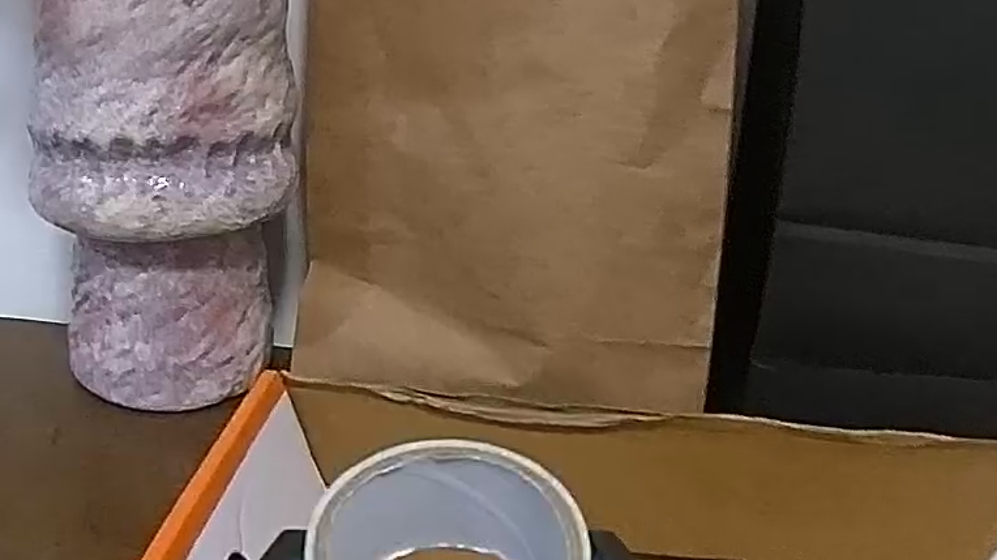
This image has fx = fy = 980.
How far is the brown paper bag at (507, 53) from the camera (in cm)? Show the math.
Real span: about 20.5 cm
Edge pixels: (310, 41), (732, 67)
Span in the image = sqrt((732 - 310)^2 + (67 - 41)^2) = 423 px
Depth = focal length * real span / span in the image = 980 * 20.5 / 423 = 47.5 cm
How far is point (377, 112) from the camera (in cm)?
46.3
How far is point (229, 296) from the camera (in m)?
0.47
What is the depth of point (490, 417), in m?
0.36
